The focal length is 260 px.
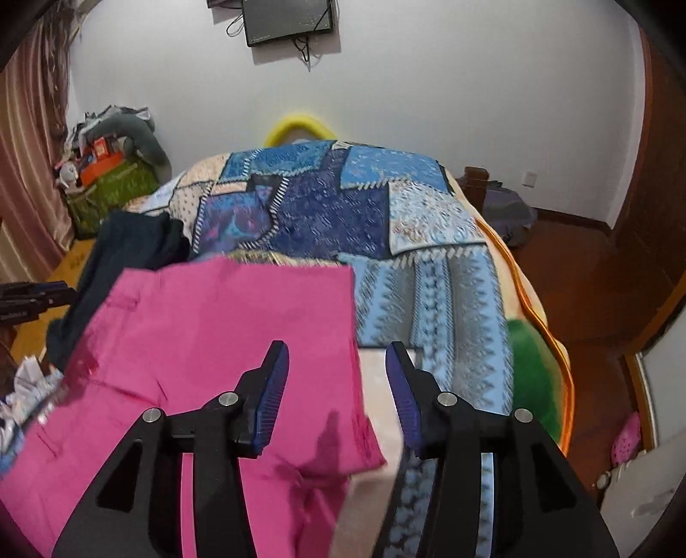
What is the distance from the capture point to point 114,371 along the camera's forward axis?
0.200 m

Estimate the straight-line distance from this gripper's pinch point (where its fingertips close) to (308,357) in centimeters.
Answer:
11.7

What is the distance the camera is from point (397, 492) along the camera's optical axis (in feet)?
0.466

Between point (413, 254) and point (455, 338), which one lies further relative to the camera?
point (413, 254)

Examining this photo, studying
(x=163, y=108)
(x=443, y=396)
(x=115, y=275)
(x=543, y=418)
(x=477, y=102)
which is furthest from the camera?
(x=163, y=108)

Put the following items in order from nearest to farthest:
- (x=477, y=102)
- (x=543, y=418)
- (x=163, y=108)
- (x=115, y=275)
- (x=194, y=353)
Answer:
(x=543, y=418) → (x=194, y=353) → (x=115, y=275) → (x=477, y=102) → (x=163, y=108)

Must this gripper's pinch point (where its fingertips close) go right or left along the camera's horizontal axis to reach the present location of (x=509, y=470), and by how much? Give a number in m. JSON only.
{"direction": "right", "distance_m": 0.047}

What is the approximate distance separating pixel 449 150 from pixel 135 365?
1.434 meters

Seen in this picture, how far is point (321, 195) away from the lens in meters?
0.448

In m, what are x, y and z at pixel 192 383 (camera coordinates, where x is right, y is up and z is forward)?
(-0.136, -0.094, 0.214)

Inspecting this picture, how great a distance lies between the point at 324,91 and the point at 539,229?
4.638ft

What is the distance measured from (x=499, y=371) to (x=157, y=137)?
1.874 m

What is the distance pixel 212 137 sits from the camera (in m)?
1.202

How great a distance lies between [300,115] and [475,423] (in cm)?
137.2

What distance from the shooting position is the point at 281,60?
2.937ft

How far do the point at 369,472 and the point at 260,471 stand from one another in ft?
0.268

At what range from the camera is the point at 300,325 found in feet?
0.874

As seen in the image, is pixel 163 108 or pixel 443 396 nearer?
pixel 443 396

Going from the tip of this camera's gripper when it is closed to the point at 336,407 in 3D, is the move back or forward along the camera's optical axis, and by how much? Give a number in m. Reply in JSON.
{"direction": "forward", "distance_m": 0.068}

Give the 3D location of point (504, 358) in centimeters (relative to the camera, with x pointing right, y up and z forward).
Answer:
(15.0, -6.5, 19.3)

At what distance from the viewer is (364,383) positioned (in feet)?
0.722

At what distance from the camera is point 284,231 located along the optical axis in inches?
16.36

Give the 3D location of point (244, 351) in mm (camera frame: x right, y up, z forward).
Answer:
(-90, -66, 247)

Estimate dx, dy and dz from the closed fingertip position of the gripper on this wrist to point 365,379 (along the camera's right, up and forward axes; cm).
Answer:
(2.6, -4.7, 9.4)

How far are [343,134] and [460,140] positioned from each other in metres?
0.590

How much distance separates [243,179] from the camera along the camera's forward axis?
20.98 inches

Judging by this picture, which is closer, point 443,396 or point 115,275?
point 443,396
